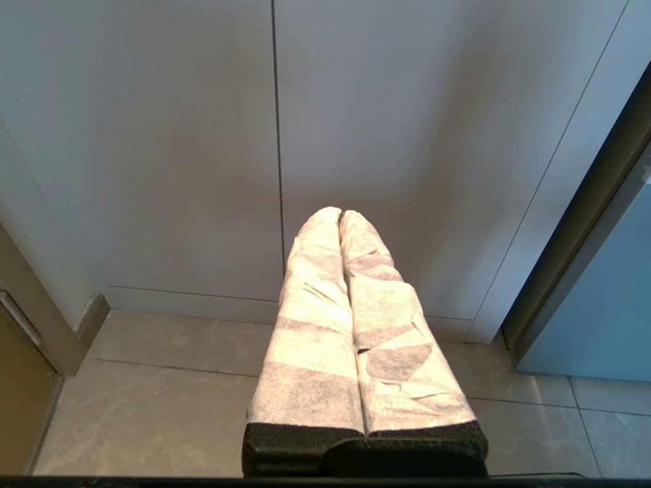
range to point (479, 200) = 82.4 cm.
true distance point (104, 391) to point (64, 154) = 55.5 cm.
point (465, 201) depth from viewpoint = 82.6 cm.
point (533, 311) z distance from camera = 99.0 cm.
range to point (640, 190) = 68.4 cm.
